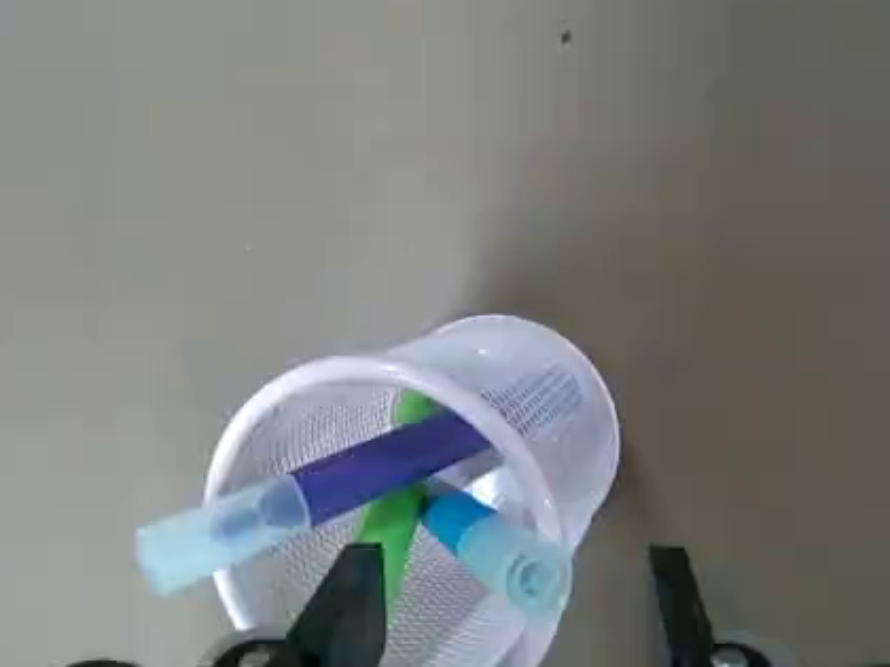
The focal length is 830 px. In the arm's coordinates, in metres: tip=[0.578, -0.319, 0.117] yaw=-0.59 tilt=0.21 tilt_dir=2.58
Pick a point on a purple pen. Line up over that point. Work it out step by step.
Purple pen: pixel (337, 483)
Spot straight below the gripper: (547, 535)
Gap right in the picture ≈ -0.056 m
Gap up in the picture ≈ 0.003 m
Picture right, in the arm's axes = (cos(yaw), sin(yaw)) = (cos(-0.59), sin(-0.59)) = (0.831, -0.556)
Picture up, in the arm's axes = (-sin(yaw), cos(yaw)) = (0.556, 0.831)
Move = gap right · picture right + gap up · picture up = -0.056 · (0.831, -0.556) + 0.003 · (0.556, 0.831) = (-0.045, 0.034) m
New position = tip + move = (0.578, -0.319) + (-0.045, 0.034) = (0.533, -0.285) m
Length of the move = √((-0.045)² + 0.034²) = 0.056 m
Lined up before moving (within 0.02 m)? 0.056 ≥ 0.02, so no
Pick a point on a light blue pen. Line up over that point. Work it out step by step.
Light blue pen: pixel (494, 551)
Spot straight below the gripper: (547, 535)
Gap right in the picture ≈ -0.012 m
Gap up in the picture ≈ -0.004 m
Picture right, in the arm's axes = (cos(yaw), sin(yaw)) = (cos(-0.59), sin(-0.59)) = (0.831, -0.556)
Picture up, in the arm's axes = (-sin(yaw), cos(yaw)) = (0.556, 0.831)
Move = gap right · picture right + gap up · picture up = -0.012 · (0.831, -0.556) + (-0.004) · (0.556, 0.831) = (-0.012, 0.003) m
New position = tip + move = (0.578, -0.319) + (-0.012, 0.003) = (0.566, -0.316) m
Length of the move = √((-0.012)² + 0.003²) = 0.012 m
Lined up before moving (within 0.02 m)? 0.012 < 0.02, so yes
